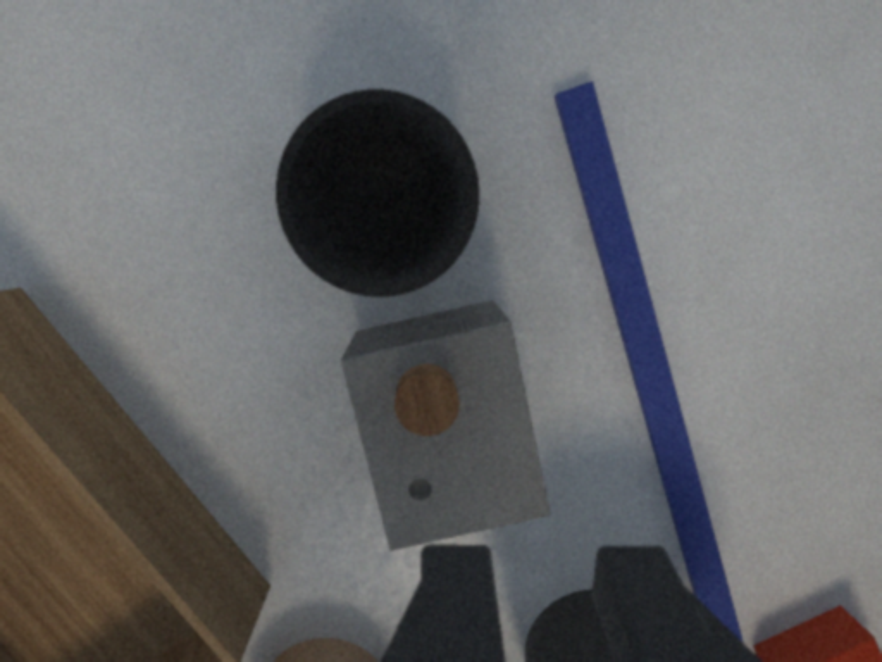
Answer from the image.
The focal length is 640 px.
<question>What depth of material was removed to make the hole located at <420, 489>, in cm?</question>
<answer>0.4</answer>
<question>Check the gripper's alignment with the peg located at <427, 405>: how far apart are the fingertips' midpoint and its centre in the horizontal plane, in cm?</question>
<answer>1.5</answer>
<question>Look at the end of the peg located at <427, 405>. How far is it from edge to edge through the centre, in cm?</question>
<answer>1.8</answer>
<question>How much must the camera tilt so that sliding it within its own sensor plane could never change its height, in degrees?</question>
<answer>11</answer>
